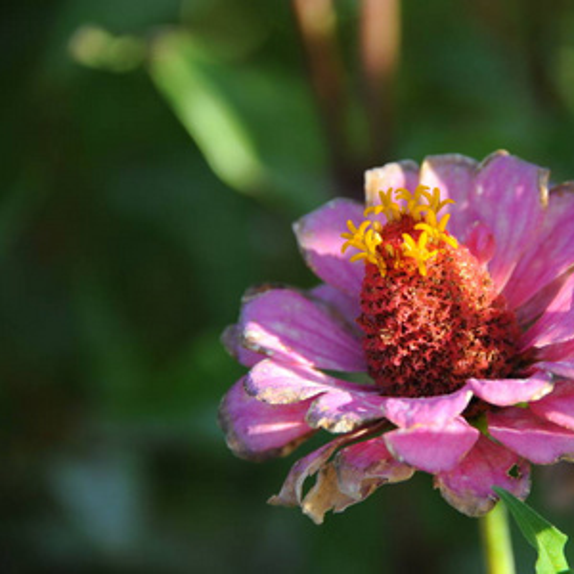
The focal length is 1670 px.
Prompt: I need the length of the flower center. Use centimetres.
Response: 3cm

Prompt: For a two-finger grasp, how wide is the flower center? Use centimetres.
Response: 2cm

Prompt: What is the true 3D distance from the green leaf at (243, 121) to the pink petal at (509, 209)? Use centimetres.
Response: 12cm

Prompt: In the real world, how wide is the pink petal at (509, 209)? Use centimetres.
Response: 1cm

